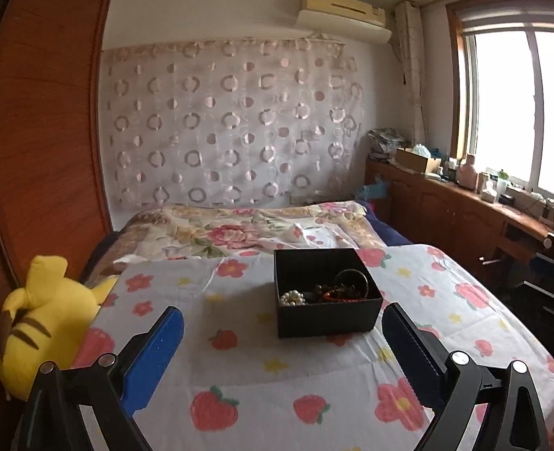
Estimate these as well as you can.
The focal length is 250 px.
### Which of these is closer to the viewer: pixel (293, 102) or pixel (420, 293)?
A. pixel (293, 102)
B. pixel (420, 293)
B. pixel (420, 293)

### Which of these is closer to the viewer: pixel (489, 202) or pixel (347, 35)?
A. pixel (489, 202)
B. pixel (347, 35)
A. pixel (489, 202)

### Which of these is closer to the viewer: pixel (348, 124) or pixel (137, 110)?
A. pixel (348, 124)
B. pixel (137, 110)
B. pixel (137, 110)

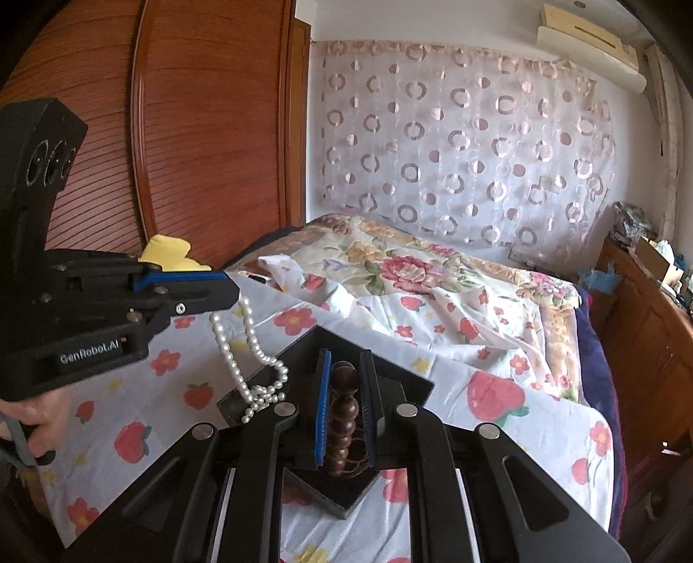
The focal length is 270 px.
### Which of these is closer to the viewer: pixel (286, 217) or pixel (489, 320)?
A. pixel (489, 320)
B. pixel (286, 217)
A. pixel (489, 320)

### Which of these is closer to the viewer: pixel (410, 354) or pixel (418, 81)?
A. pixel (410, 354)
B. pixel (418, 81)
A. pixel (410, 354)

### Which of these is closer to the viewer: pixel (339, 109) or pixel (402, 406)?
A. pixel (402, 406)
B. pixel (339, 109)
A. pixel (402, 406)

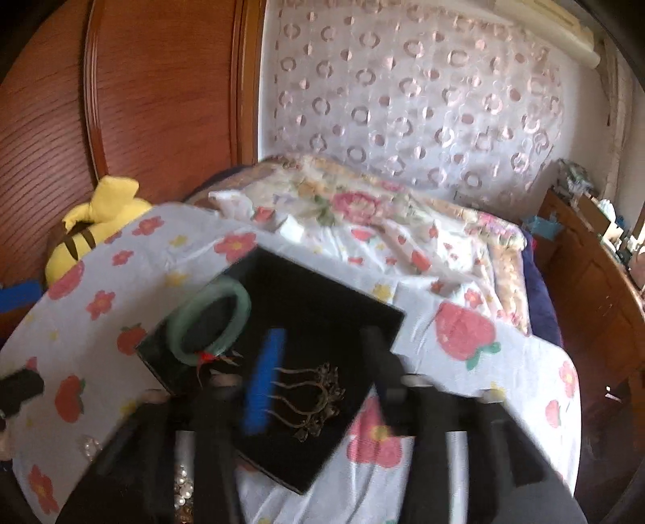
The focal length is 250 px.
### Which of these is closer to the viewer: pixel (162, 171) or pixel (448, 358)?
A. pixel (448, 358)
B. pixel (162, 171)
A. pixel (448, 358)

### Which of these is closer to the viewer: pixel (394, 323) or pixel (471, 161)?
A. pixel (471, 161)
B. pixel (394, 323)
B. pixel (394, 323)

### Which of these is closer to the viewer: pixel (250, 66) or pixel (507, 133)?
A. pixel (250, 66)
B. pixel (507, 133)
B. pixel (507, 133)

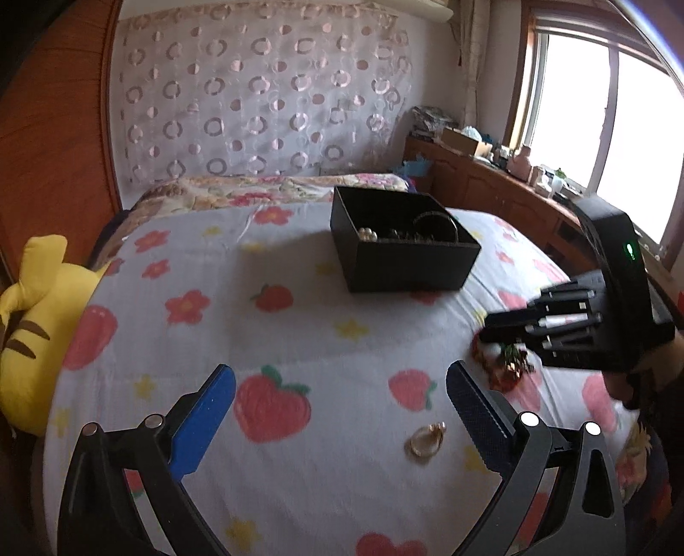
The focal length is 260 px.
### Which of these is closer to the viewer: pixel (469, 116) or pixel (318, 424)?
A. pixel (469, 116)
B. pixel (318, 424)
B. pixel (318, 424)

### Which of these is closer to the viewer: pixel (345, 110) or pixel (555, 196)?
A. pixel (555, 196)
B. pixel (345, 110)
A. pixel (555, 196)

